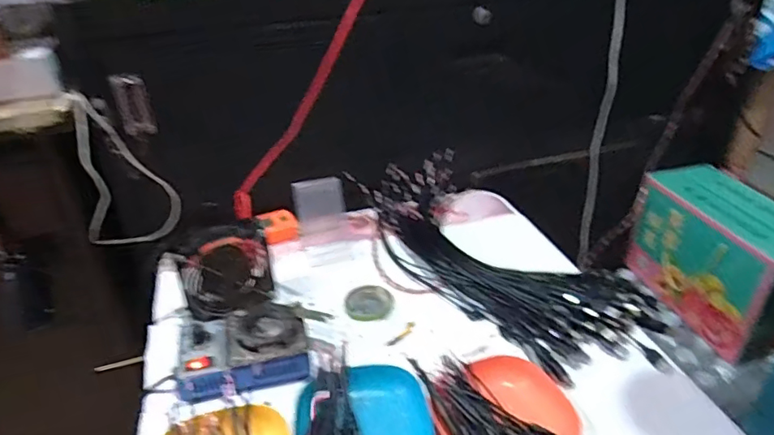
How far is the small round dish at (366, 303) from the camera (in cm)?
74.6
